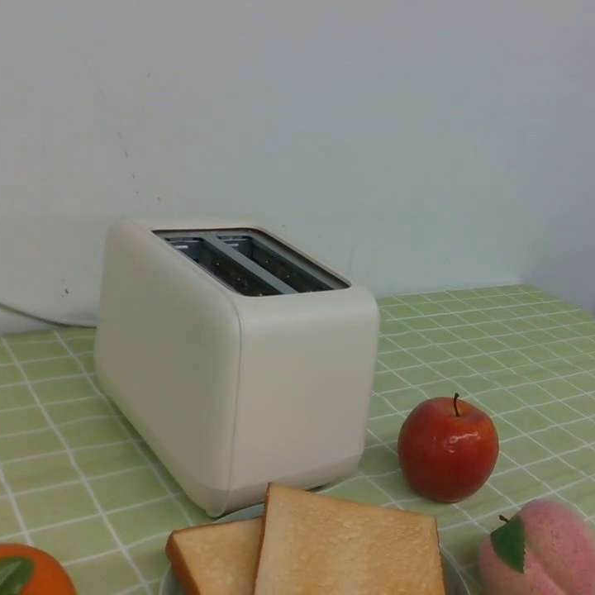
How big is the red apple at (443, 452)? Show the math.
Real size ≈ 8.2 cm
Endpoints: (415, 492), (476, 407)
Apparent size = sqrt((476 - 415)^2 + (492 - 407)^2) = 105 px
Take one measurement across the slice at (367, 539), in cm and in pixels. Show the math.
Real size ≈ 11.4 cm
Endpoints: (261, 539), (437, 539)
Apparent size = 437 - 261 = 176 px
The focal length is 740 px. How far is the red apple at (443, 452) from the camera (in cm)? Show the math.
Depth = focal length * real size / apparent size = 740 * 8.2 / 105 = 57.8 cm
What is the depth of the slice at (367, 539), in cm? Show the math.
Depth = focal length * real size / apparent size = 740 * 11.4 / 176 = 47.9 cm
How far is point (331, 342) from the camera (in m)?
0.507
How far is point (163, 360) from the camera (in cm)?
52.5
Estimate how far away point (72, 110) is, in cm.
67.6
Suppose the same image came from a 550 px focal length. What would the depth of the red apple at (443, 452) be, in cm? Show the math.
Depth = focal length * real size / apparent size = 550 * 8.2 / 105 = 43.0 cm
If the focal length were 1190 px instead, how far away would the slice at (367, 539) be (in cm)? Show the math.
Depth = focal length * real size / apparent size = 1190 * 11.4 / 176 = 77.1 cm
